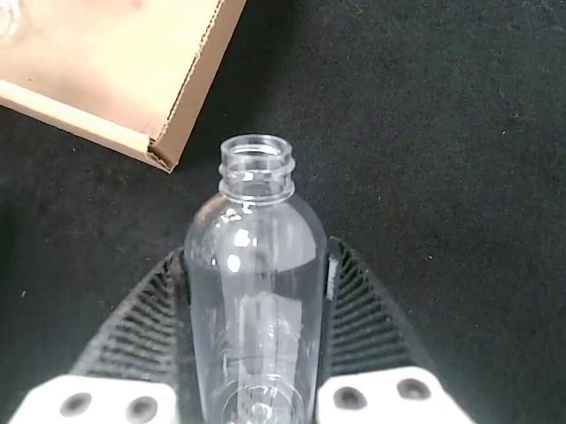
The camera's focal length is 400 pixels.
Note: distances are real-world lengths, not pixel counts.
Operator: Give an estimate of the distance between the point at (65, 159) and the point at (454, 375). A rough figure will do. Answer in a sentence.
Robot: I get 22 centimetres.
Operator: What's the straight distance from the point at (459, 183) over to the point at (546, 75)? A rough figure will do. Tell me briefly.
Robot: About 8 centimetres, straight-line.
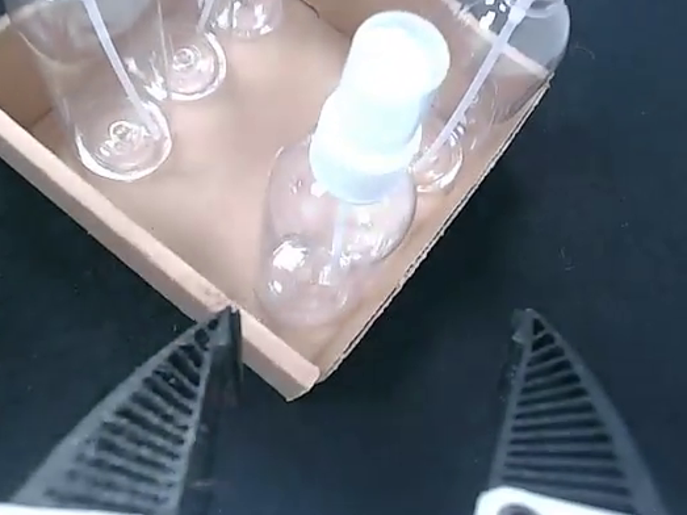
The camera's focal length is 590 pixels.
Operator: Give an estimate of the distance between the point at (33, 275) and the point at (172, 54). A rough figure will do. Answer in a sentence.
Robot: I get 11 centimetres.
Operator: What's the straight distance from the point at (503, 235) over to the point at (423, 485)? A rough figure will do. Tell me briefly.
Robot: About 10 centimetres, straight-line.
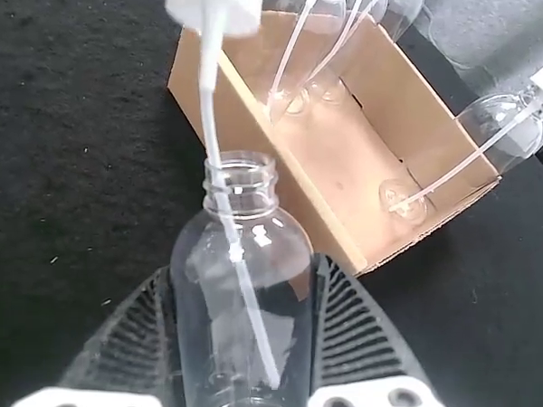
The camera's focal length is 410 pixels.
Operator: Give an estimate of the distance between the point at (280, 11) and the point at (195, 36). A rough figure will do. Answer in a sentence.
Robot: I get 4 centimetres.
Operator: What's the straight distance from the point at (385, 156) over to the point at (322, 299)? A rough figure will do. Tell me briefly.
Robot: About 20 centimetres, straight-line.
